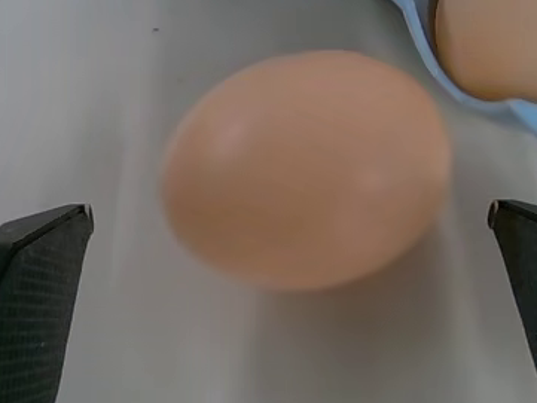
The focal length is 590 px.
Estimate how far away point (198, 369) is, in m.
0.11
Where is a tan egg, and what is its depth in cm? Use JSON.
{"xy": [307, 168], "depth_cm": 9.2}
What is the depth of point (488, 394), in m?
0.10
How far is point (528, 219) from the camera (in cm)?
9.2
